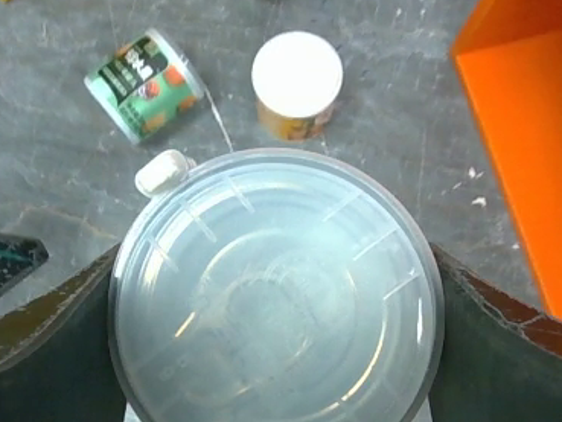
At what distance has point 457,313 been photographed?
0.116 metres

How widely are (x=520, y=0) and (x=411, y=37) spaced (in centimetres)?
11.0

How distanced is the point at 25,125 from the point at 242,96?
18.5cm

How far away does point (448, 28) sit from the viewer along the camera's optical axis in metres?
0.524

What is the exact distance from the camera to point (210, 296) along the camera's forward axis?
119mm

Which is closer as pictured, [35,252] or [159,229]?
[159,229]

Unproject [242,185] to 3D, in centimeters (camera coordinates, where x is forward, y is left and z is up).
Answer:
(12.3, 0.8, 0.5)

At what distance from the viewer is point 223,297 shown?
0.390ft

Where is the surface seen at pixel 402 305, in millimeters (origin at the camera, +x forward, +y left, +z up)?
(119, -24, -19)

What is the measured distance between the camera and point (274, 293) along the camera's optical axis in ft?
0.390

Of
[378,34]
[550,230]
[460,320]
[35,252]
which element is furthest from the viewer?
[378,34]

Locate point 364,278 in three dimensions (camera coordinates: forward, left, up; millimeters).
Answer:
(120, -17, -13)

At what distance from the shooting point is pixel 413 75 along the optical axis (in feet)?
1.687

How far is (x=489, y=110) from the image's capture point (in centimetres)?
49.6

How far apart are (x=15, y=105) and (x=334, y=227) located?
45.7 cm

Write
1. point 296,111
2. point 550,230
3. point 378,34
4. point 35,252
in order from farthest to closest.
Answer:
point 378,34 > point 550,230 > point 296,111 > point 35,252

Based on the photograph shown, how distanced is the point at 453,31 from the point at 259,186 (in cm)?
45.8

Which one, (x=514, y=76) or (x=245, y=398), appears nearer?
(x=245, y=398)

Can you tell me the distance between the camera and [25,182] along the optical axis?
488 mm

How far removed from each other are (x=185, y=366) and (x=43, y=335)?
1.32 inches

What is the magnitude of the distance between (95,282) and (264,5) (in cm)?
45.4

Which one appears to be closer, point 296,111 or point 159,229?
point 159,229

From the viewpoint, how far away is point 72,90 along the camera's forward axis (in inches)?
19.90
